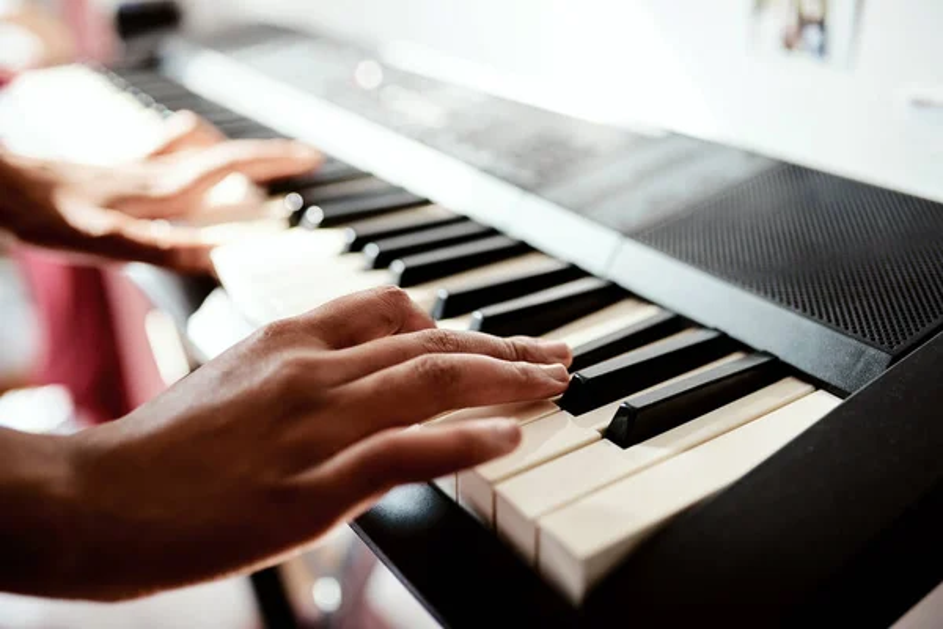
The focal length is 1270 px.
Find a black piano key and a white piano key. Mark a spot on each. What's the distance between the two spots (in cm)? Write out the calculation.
Black piano key: pixel (643, 370), depth ~ 43.3 cm
White piano key: pixel (618, 463), depth ~ 38.8 cm
Difference in the image plane ~ 3.0 cm
Depth difference = 43.3 - 38.8 = 4.5 cm
Total distance = sqrt(difference in the image plane**2 + depth difference**2) = sqrt(3.0**2 + 4.5**2) = 5.4 cm
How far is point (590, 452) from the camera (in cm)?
39.4
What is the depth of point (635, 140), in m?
0.60
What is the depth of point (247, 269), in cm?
53.2
